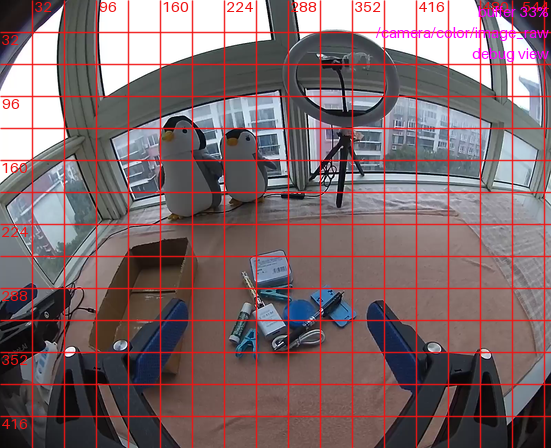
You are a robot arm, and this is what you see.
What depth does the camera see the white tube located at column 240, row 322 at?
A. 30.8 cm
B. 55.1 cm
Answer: A
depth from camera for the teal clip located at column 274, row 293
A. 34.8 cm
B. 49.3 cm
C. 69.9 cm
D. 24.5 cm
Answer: A
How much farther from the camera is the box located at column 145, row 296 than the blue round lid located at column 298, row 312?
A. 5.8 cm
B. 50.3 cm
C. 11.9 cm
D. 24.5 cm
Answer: A
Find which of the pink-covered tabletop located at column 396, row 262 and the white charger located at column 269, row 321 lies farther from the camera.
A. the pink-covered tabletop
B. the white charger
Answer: A
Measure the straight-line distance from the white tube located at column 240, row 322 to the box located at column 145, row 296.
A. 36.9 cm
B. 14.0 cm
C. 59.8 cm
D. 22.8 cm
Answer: D
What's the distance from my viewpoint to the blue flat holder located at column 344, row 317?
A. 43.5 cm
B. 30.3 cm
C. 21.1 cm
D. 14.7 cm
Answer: B
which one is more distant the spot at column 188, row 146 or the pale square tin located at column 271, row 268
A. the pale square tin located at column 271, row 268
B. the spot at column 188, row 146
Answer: B
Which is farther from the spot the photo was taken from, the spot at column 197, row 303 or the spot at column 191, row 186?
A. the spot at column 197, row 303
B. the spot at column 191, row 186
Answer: B
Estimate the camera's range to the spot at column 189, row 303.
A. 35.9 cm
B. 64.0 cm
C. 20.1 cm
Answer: A
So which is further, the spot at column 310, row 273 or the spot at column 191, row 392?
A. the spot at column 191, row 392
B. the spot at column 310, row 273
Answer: B
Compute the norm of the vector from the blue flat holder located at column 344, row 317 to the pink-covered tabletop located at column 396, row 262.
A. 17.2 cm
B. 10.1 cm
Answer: A
